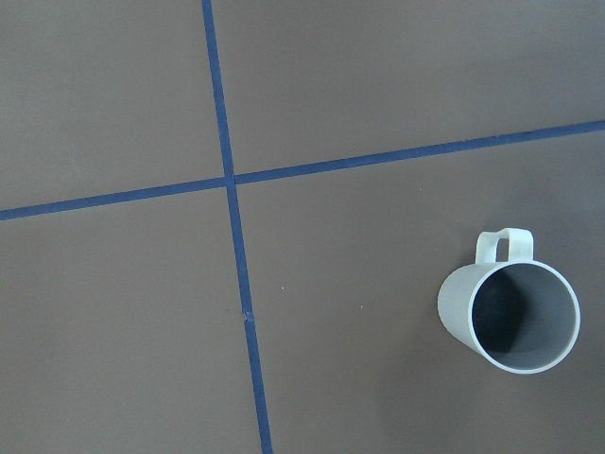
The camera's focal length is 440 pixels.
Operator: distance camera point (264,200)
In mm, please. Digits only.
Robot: 435
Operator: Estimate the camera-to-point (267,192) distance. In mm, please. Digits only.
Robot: 435
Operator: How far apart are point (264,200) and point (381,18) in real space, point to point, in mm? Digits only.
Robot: 220
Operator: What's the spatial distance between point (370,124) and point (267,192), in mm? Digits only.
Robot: 123
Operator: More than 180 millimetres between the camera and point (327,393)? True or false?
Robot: true
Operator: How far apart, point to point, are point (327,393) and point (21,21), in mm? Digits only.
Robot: 495
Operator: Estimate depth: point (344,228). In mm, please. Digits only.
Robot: 429
